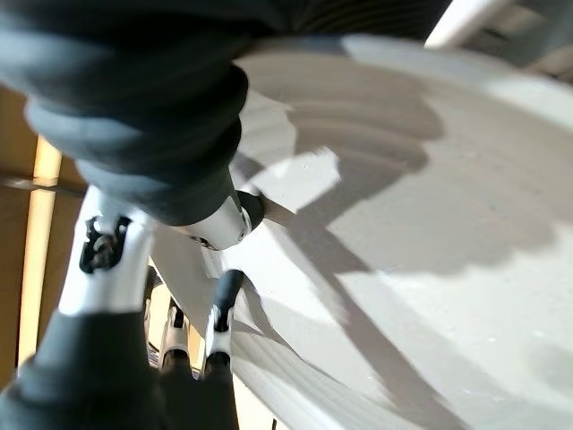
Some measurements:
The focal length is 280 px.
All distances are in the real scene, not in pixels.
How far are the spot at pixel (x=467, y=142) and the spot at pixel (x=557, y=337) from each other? around 0.067 m
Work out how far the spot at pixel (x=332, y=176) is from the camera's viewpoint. around 0.110 m
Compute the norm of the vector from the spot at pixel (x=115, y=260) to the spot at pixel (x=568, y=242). around 0.126 m
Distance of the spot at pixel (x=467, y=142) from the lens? around 0.080 m
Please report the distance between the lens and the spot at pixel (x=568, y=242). around 0.073 m
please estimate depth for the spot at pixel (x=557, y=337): around 0.086 m
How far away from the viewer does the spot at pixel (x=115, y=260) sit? around 0.087 m
